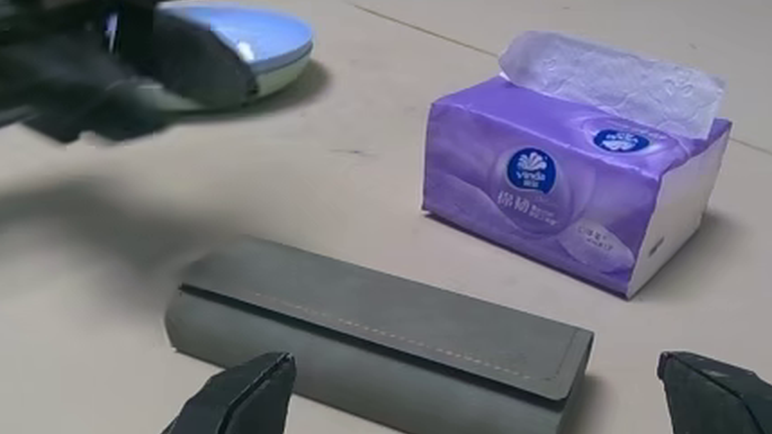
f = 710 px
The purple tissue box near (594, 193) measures 8.0 cm across.
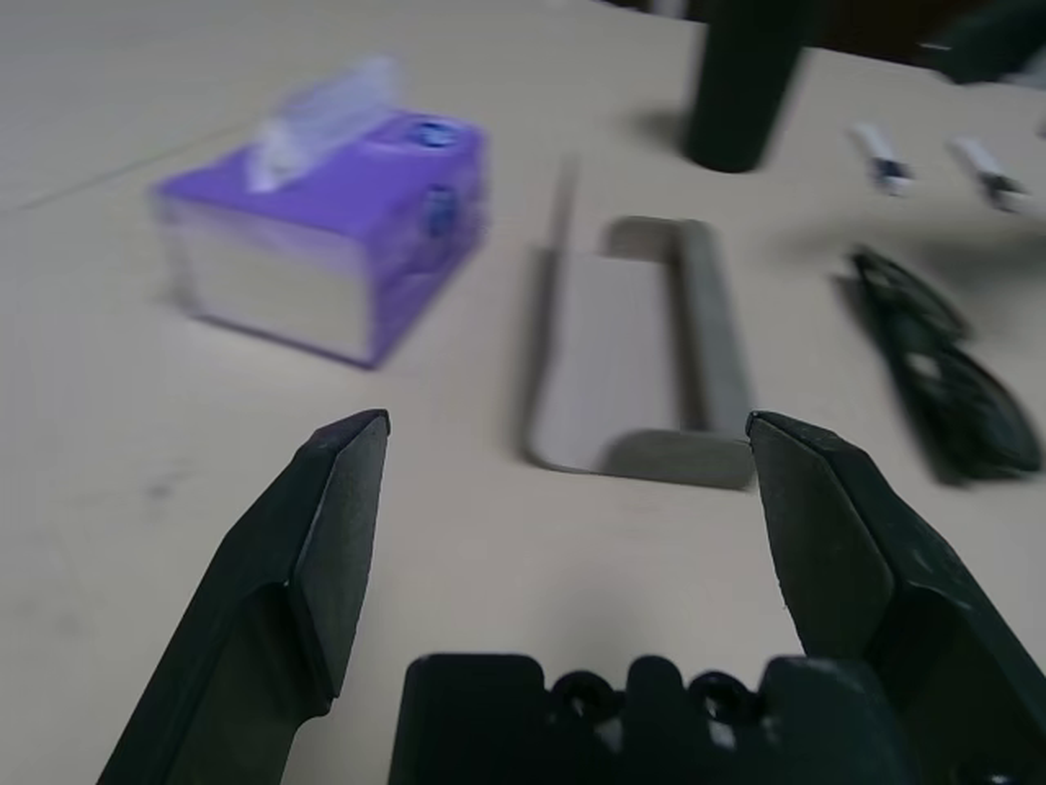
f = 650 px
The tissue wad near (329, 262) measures 8.5 cm across.
